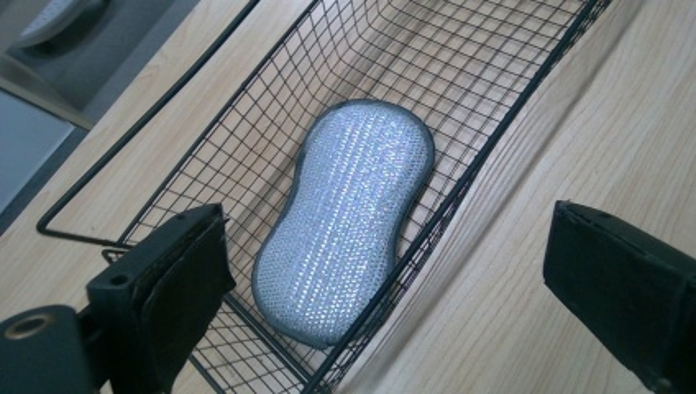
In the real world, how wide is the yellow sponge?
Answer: I'd need a view that shows the yellow sponge, and this one doesn't.
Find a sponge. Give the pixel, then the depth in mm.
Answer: (348, 217), 237 mm
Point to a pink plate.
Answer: I can't spot any pink plate.
